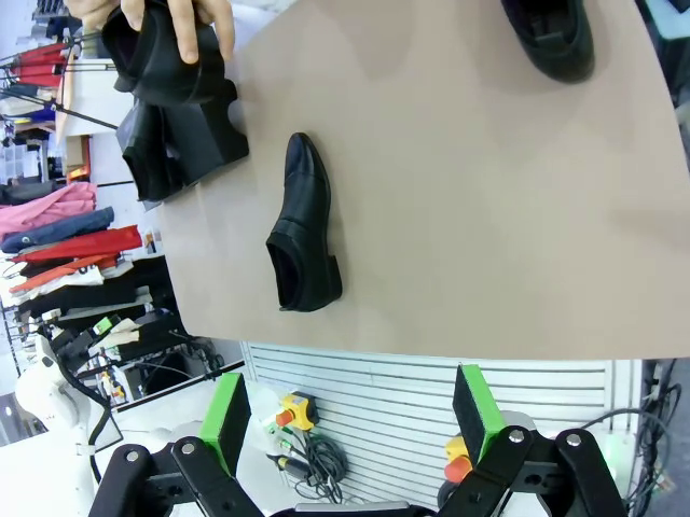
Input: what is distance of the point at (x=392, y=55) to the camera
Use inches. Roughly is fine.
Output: 18
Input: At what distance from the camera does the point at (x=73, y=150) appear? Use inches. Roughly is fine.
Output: 214
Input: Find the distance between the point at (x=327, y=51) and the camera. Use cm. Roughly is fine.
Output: 53
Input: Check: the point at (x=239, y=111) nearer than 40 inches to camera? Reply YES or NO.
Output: YES
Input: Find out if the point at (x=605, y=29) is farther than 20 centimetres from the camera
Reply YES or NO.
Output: YES
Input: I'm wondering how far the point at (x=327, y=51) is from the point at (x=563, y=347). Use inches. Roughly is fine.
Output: 20
